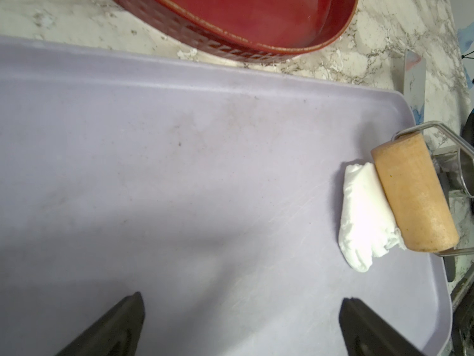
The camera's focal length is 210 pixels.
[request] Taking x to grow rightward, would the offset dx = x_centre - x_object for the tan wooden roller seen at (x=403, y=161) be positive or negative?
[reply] negative
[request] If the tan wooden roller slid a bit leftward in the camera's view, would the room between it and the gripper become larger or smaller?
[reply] smaller
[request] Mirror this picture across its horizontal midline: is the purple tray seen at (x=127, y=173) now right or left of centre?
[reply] left
